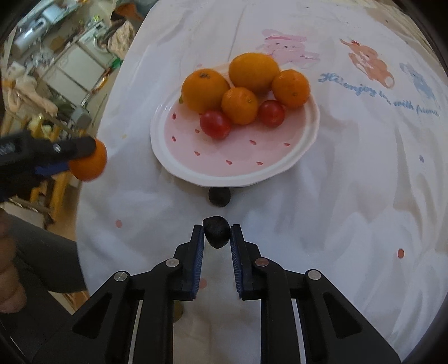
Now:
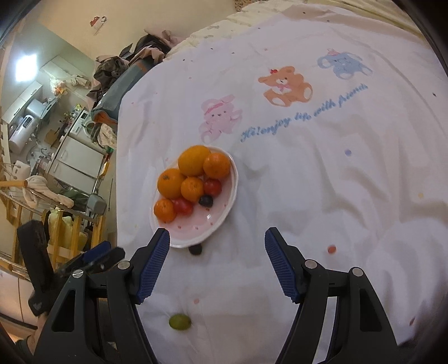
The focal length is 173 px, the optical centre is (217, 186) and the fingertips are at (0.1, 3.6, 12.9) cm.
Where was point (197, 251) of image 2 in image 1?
[222, 200]
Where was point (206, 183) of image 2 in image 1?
[265, 104]
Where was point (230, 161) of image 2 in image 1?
[308, 93]
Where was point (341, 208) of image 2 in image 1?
[409, 212]
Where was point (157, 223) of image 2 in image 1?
[162, 137]
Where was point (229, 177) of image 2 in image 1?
[300, 111]
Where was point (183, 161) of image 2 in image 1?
[241, 64]
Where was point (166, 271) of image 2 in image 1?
[156, 215]
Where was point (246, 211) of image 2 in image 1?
[316, 166]
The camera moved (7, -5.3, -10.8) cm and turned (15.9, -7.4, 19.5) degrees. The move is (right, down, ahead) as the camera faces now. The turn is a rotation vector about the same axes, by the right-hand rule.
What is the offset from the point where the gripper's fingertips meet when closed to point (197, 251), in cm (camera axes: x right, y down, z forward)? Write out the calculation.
Match in image 1: (222, 200)
Lens distortion: small
Without the rotation = (222, 200) rotated by (-15.9, 7.4, -19.5) degrees = (259, 244)
Parallax in x = 259 - 197 = 62 px
Pixels from centre = 259 - 217 = 42 px
Depth = (focal length · move right - pixels from centre · move ahead) / parallax = (173 · 7 - 42 · (-10.8)) / 62 = (1211 - (-453.6)) / 62 = 1664.6 / 62 = 26.8 cm
Right of the camera ≈ -3.3 cm
Down from the camera ≈ 10.7 cm
Offset = (right, down, depth) - fingertips = (-3.3, 10.7, 26.8) - (0.1, 3.6, 12.9) = (-3.4, 7.1, 13.9) cm
Between the fingers? no
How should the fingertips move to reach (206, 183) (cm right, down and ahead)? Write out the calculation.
Match in image 1: (265, 104)
Lens distortion: significant, but it mostly cancels in the depth
Without the rotation = (265, 104) rotated by (-15.9, 7.4, -19.5) degrees = (263, 141)
Parallax in x = 263 - 206 = 57 px
Pixels from centre = 263 - 217 = 46 px
Depth = (focal length · move right - pixels from centre · move ahead) / parallax = (173 · 7 - 46 · (-10.8)) / 57 = (1211 - (-496.8)) / 57 = 1707.8 / 57 = 30.0 cm
Right of the camera = (x - centre x) · depth / focal length = (206 - 217) · 30.0 / 173 = -1.9 cm
Down from the camera = (y - centre y) · depth / focal length = (183 - 186) · 30.0 / 173 = -0.5 cm
Offset = (right, down, depth) - fingertips = (-1.9, -0.5, 30.0) - (0.1, 3.6, 12.9) = (-2.0, -4.1, 17.1) cm
Between the fingers? no
